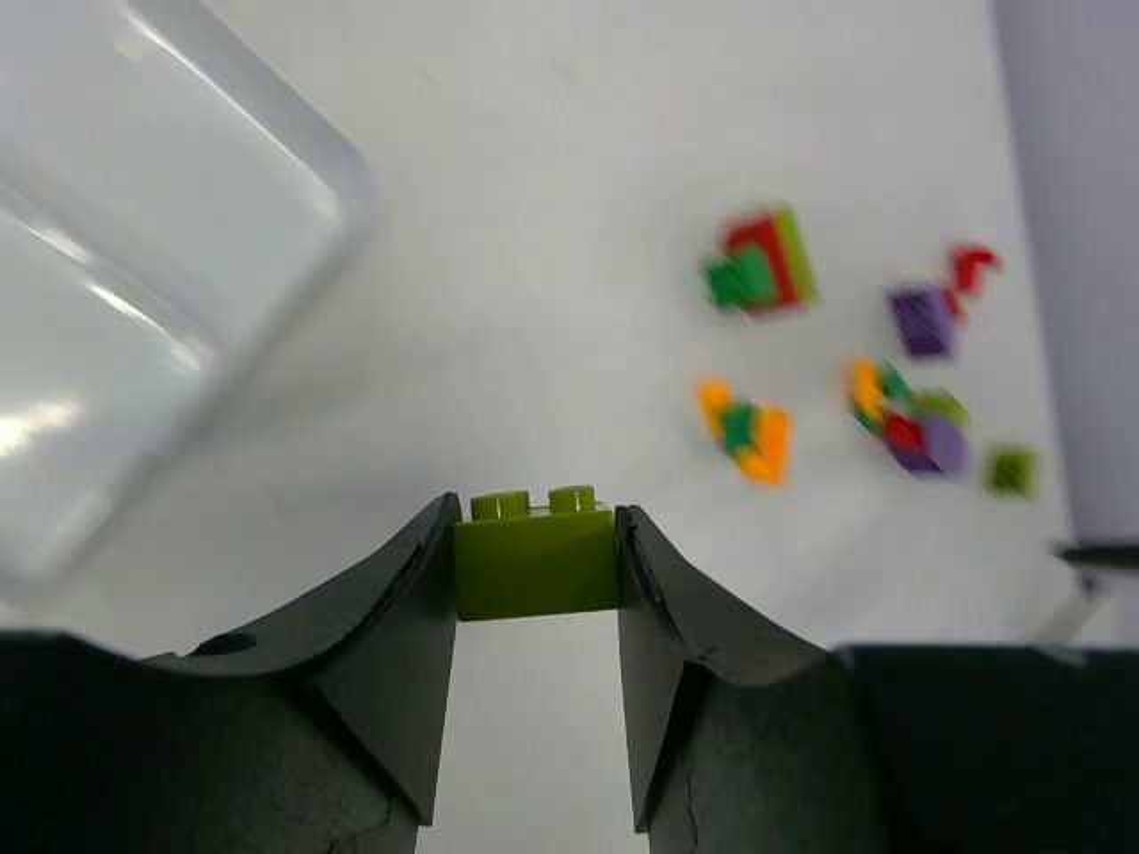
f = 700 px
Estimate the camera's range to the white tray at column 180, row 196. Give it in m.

about 0.263 metres

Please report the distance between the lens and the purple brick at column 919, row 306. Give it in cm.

about 52.2 centimetres

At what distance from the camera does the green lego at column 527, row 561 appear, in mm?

about 132 millimetres

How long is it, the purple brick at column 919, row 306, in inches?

about 2.2 inches

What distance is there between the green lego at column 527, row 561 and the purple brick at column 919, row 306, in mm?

about 490 millimetres

